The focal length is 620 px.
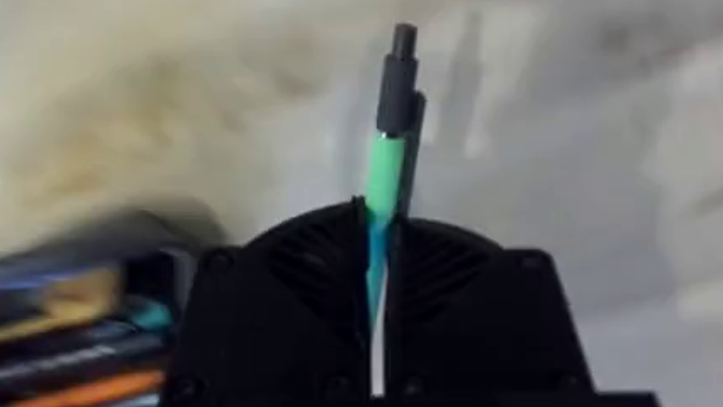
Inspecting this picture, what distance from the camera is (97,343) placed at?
0.30m

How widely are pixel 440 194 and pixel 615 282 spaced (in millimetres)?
86

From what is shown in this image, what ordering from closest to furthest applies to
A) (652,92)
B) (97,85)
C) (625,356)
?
(652,92)
(625,356)
(97,85)

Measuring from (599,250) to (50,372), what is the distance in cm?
26.4

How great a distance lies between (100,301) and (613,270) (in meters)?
0.23

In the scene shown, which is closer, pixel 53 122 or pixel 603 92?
pixel 603 92

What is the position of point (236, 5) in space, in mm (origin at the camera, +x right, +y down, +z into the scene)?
(-58, -93, 287)

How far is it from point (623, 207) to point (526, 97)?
0.06 metres

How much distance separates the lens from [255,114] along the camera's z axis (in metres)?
0.30

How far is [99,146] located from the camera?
0.32 meters

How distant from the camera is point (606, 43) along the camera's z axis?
0.26m

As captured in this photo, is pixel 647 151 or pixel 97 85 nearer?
pixel 647 151

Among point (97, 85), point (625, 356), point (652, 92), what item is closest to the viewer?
point (652, 92)

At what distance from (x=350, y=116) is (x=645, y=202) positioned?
13.6 centimetres

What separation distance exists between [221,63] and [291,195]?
0.07 meters

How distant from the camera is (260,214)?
0.30 meters

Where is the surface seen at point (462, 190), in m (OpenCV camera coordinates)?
(0.046, -0.006, 0.283)

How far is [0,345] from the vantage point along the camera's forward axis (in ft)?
1.00

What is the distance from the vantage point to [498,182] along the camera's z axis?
0.917ft

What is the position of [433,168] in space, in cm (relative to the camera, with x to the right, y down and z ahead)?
(3.3, -1.6, 28.4)

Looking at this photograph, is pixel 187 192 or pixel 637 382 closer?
pixel 637 382

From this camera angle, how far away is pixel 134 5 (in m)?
0.30

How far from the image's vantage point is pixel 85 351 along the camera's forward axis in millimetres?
300
